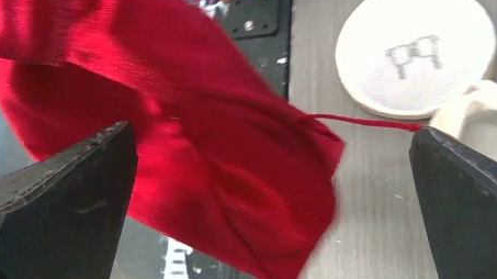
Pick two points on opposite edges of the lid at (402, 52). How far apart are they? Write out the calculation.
Physical span ≈ 16.2 cm
Edges: (348, 91), (476, 2)
Span in the image = sqrt((476 - 348)^2 + (91 - 2)^2) = 156 px
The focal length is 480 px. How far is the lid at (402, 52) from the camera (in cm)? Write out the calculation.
Depth = focal length * physical span / span in the image = 480 * 16.2 / 156 = 49.8 cm
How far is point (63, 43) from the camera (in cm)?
10.5
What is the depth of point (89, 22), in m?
0.104
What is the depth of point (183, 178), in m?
0.157
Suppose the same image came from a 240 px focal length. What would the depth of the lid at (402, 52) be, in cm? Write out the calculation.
Depth = focal length * physical span / span in the image = 240 * 16.2 / 156 = 24.9 cm
